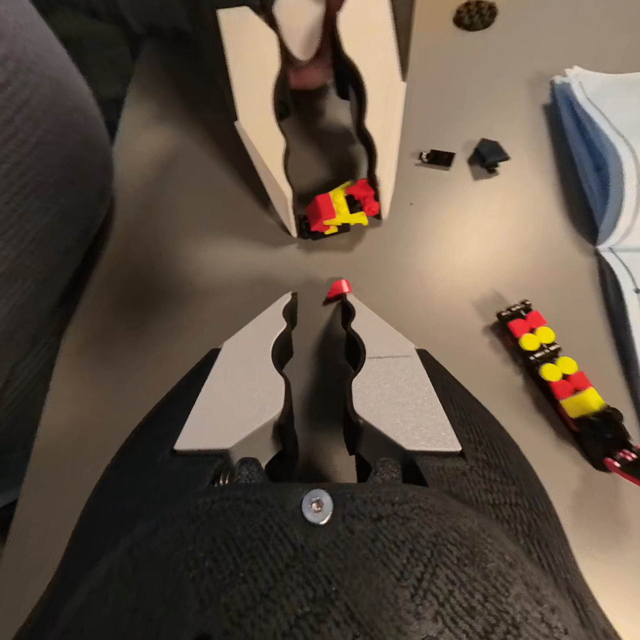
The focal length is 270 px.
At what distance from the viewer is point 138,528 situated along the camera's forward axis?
0.050m

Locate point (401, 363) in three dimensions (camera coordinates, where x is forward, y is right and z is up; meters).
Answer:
(0.088, 0.027, -0.014)

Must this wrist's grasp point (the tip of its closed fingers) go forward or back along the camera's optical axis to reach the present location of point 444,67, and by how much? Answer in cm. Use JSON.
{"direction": "forward", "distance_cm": 5.0}

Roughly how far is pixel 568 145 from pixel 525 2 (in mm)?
151

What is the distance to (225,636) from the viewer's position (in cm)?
3.7

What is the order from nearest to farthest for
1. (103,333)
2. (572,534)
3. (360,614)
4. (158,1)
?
(360,614), (572,534), (103,333), (158,1)

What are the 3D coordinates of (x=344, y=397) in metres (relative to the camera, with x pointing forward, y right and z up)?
(0.141, 0.013, -0.041)

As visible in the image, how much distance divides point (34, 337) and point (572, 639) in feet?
0.755

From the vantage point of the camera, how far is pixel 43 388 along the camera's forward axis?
16.2 cm

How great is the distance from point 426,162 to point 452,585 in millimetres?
206

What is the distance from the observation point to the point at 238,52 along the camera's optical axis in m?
0.125

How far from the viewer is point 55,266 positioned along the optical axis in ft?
0.457

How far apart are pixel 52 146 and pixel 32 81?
0.90 inches

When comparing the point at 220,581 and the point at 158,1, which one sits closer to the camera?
the point at 220,581

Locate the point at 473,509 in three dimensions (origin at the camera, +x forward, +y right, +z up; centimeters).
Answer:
(5.3, 3.0, -3.7)

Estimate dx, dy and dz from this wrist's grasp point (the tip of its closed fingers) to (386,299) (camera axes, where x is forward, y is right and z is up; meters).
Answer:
(0.001, 0.038, -0.002)

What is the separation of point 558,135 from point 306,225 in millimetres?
175

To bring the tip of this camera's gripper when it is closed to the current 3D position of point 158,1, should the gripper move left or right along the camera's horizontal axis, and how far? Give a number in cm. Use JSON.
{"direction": "left", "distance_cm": 12.5}

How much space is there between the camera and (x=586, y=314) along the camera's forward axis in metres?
0.140

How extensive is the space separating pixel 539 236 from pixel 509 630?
181 millimetres

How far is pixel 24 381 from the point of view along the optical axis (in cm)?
15.3

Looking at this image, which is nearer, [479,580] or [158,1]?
[479,580]

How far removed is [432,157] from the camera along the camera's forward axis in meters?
0.174

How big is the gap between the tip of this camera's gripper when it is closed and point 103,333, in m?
0.137

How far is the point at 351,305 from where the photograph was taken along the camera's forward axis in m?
0.121

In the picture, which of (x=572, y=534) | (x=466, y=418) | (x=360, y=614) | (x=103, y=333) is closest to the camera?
(x=360, y=614)

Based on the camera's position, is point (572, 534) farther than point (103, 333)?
No
